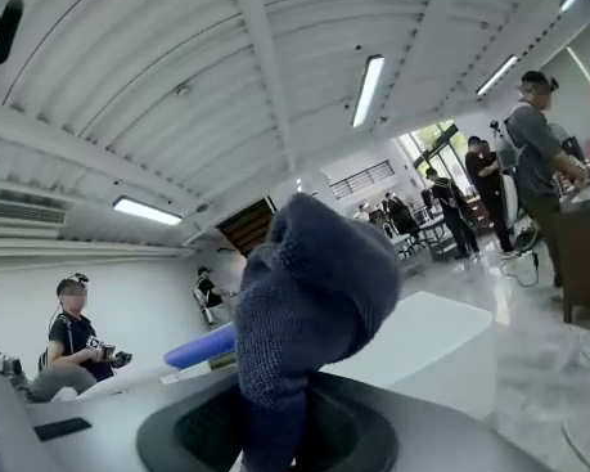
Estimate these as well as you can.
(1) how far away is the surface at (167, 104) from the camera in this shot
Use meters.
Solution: The z-distance from the camera to the surface at (167, 104) is 1.45 meters.
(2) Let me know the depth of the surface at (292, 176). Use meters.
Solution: The surface at (292, 176) sits 3.82 meters from the camera.
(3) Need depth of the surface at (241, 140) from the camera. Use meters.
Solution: The camera is separated from the surface at (241, 140) by 2.50 meters.
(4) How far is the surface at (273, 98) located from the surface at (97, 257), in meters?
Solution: The direct distance between the surface at (273, 98) and the surface at (97, 257) works out to 3.10 meters.
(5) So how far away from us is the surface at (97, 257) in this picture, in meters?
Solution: In this image, the depth of the surface at (97, 257) is roughly 1.93 meters.
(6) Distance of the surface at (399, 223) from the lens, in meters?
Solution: Measured from the camera, the surface at (399, 223) is 4.24 meters away.
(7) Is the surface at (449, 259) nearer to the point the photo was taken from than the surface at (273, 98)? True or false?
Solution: False
